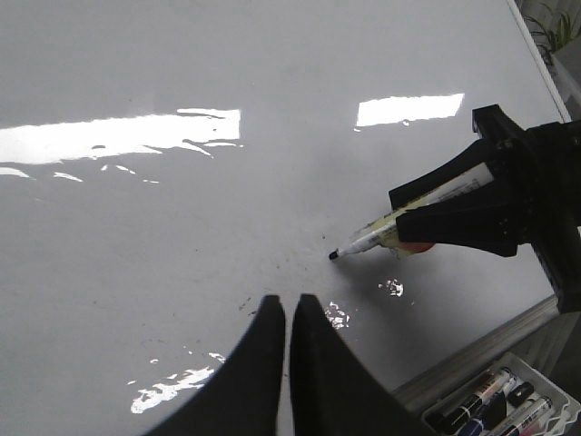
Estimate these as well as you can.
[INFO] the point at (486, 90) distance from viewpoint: 52.5 cm
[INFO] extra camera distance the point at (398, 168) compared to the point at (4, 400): 19.5 cm
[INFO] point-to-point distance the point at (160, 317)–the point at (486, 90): 44.7 cm
